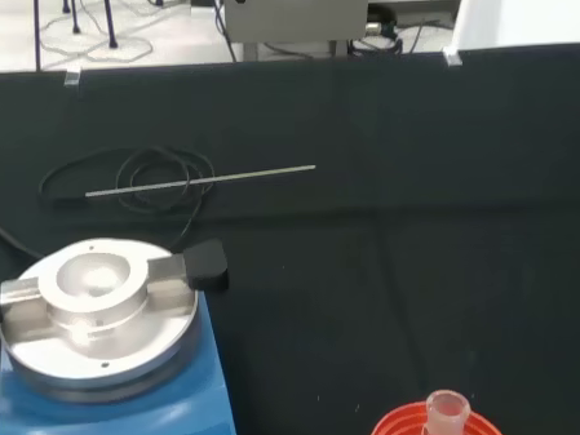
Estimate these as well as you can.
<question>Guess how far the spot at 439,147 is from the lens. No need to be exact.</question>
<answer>about 90 centimeters</answer>
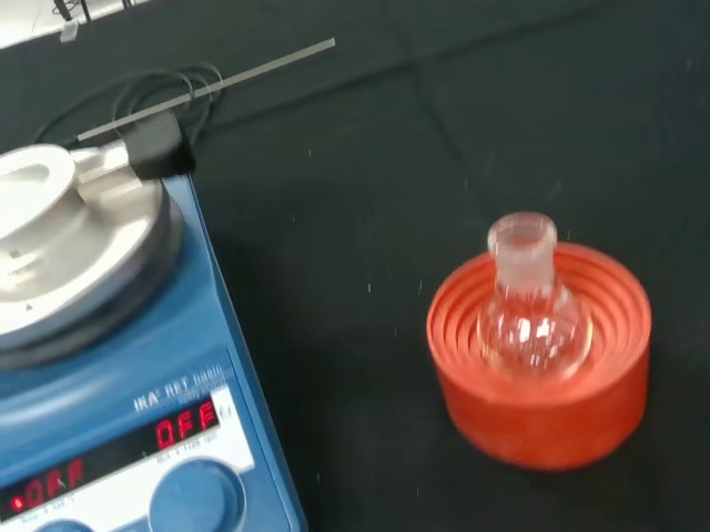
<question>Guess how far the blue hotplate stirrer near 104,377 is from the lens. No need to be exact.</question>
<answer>about 32 centimeters</answer>
